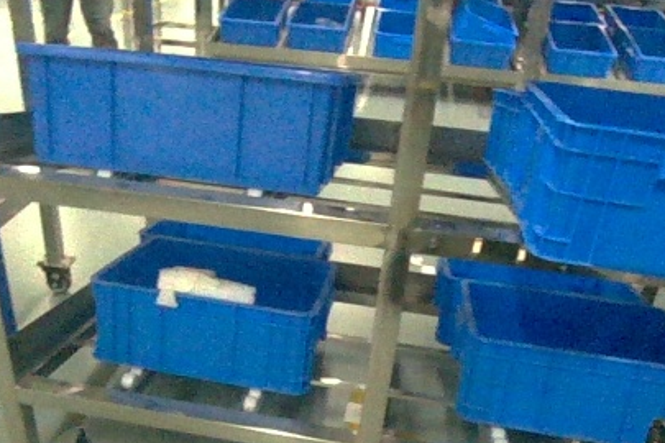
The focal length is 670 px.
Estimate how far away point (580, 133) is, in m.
0.723
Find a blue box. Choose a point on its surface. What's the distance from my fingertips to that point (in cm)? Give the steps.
Where the fingertips would meet: pixel (367, 438), depth ~ 10.0 cm
Blue box: pixel (166, 115), depth ~ 95.8 cm
Forward = object depth - fingertip depth = 95.8 - 10.0 = 85.8 cm
Right of the fingertips ~ -21.5 cm
Down from the fingertips ~ -27.3 cm
Distance = sqrt(forward**2 + right**2 + down**2) = sqrt(85.8**2 + (-21.5)**2 + (-27.3)**2) = 92.6 cm
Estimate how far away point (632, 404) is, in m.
1.130
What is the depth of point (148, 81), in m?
0.944
